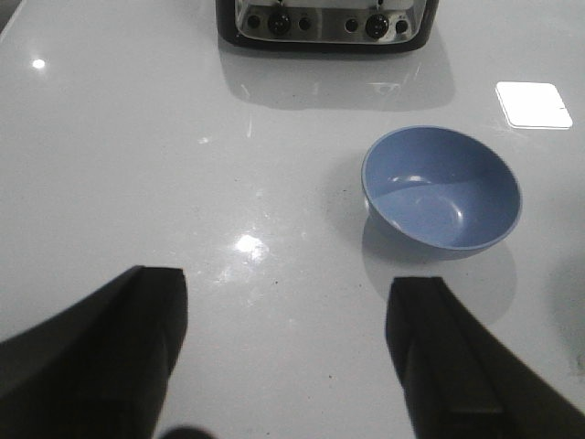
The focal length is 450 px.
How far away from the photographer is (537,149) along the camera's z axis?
0.493 m

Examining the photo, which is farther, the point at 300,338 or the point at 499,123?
the point at 499,123

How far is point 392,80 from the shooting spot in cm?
55.3

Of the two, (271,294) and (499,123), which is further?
(499,123)

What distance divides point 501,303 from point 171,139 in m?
0.354

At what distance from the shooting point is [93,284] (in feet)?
1.225

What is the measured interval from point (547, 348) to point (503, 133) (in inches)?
9.60

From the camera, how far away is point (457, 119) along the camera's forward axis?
1.697ft

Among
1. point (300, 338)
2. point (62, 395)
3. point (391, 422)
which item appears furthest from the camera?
point (300, 338)

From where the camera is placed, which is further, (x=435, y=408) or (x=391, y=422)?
(x=391, y=422)

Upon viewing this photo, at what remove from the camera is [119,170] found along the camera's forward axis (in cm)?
44.8

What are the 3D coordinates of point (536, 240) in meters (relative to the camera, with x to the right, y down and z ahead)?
(0.226, 0.039, 0.422)

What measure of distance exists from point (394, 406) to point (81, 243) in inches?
11.43

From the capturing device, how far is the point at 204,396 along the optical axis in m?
0.326

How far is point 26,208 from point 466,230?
40.5cm

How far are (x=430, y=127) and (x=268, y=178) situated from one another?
164 mm

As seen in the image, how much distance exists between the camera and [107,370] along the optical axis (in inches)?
3.10

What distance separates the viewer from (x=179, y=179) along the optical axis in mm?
444

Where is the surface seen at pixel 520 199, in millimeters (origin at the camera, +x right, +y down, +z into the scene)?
(188, 1, 373)

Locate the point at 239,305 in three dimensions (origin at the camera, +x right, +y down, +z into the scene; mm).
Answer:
(-44, 88, 368)

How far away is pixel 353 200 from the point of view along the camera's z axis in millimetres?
440

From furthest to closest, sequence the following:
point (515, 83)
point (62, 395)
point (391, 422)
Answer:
point (515, 83) > point (391, 422) > point (62, 395)

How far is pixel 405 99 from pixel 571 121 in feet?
0.628
